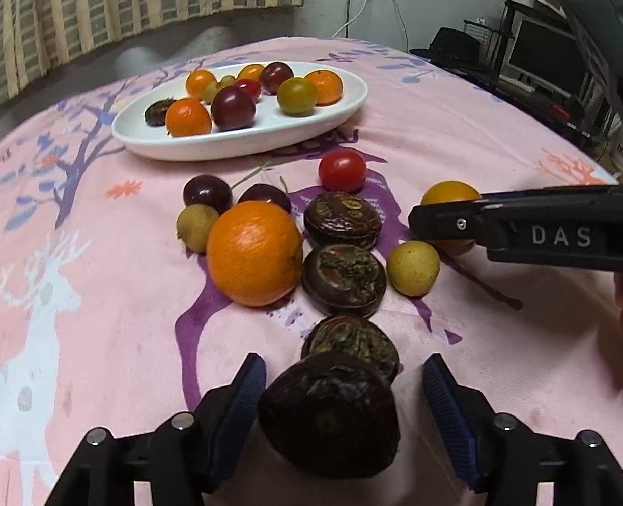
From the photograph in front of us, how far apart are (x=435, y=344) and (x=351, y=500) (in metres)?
0.077

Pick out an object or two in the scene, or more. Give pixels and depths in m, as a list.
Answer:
- wrinkled dark-brown round fruit [330, 418]: 0.080 m

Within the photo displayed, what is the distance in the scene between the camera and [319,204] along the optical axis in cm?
16.1

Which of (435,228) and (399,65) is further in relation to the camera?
(399,65)

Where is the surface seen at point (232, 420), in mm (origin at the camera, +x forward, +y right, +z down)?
(80, -24, 48)

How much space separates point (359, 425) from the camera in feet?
0.256

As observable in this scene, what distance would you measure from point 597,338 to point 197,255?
237 millimetres

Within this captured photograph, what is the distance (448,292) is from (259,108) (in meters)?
0.265

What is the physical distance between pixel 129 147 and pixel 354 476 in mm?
259

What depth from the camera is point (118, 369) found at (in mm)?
118

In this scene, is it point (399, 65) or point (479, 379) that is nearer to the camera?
point (479, 379)

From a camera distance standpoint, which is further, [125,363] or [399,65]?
[399,65]

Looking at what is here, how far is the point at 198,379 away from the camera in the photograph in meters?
0.118

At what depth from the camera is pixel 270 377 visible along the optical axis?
11.9 centimetres

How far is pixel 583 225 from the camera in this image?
2.50 inches

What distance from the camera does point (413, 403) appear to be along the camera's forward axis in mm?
109

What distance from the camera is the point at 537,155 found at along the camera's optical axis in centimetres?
26.1

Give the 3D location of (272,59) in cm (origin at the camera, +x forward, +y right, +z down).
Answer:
(46.8, -7.5, -33.7)
